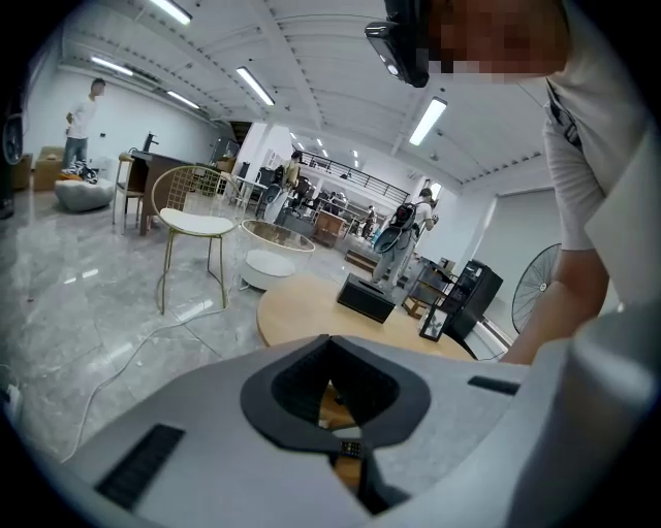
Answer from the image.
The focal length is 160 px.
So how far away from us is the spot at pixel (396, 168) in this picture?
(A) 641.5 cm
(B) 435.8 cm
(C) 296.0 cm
B
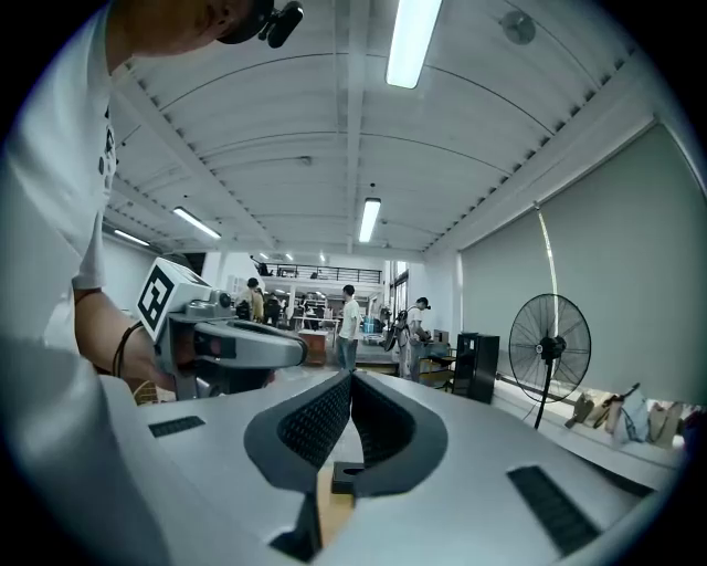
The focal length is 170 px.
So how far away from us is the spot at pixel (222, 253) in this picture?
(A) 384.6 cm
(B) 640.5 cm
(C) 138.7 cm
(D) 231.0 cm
A
